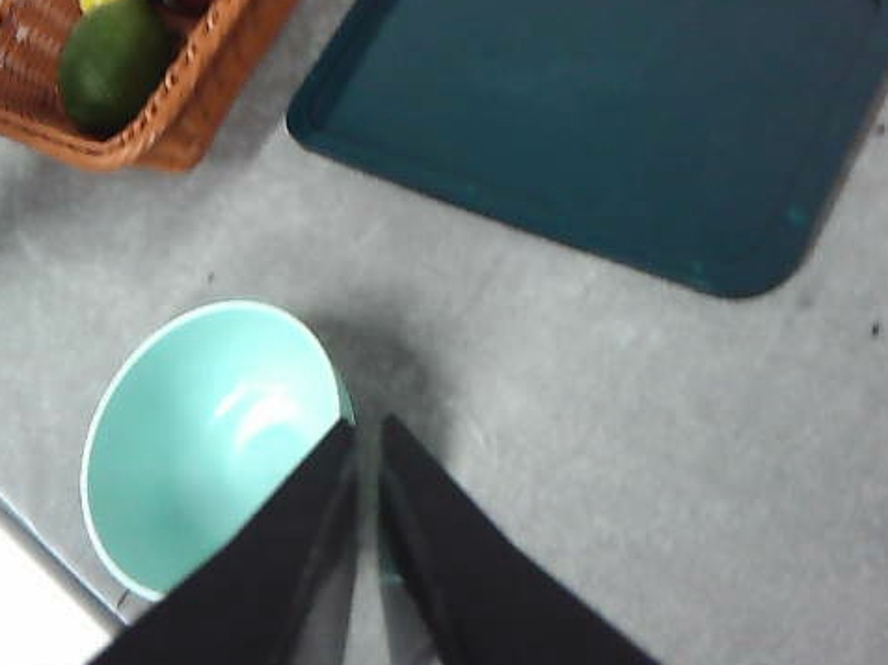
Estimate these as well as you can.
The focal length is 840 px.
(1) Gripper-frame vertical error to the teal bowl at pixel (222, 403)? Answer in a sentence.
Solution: The TCP, moving up or down in the gripper's frame to center on the teal bowl at pixel (222, 403), needs to go 13.7 centimeters down.
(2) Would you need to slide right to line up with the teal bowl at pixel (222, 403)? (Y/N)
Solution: N
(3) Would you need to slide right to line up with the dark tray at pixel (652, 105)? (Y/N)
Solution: Y
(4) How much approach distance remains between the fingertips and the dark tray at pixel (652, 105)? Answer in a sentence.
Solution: Only counting the approach direction, the dark tray at pixel (652, 105) is forward of the fingertip plane by 26.9 centimeters.
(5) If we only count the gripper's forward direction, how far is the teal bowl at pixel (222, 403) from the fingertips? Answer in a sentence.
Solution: Only counting the approach direction, the teal bowl at pixel (222, 403) is forward of the fingertip plane by 23.1 centimeters.
